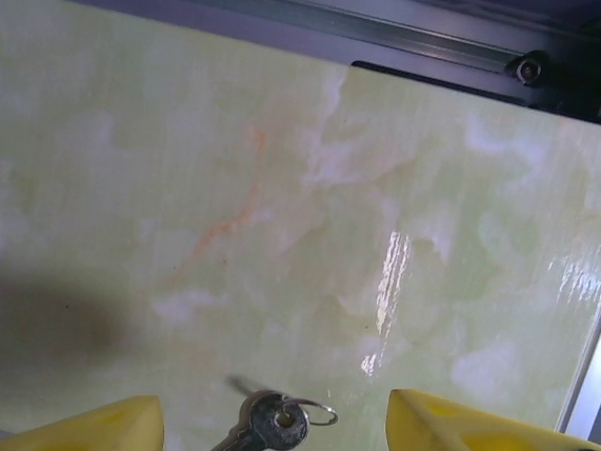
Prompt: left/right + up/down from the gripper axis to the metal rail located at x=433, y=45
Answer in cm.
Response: The sideways and vertical offset from the gripper's axis to the metal rail located at x=433, y=45 is 4.7 centimetres to the right and 7.7 centimetres up.

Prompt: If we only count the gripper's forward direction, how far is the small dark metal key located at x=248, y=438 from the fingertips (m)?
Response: 0.022 metres ahead.

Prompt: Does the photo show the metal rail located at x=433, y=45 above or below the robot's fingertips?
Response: The metal rail located at x=433, y=45 appears above the robot's fingertips in the photo.

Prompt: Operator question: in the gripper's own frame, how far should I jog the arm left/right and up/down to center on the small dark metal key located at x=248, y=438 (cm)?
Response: Aligning the claw with the small dark metal key located at x=248, y=438 in gripper coordinates takes 0.7 centimetres to the left and 3.4 centimetres down.

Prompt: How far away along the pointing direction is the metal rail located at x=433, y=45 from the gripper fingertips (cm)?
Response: 6.5 centimetres more.

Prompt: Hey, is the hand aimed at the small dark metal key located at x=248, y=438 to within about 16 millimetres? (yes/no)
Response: no

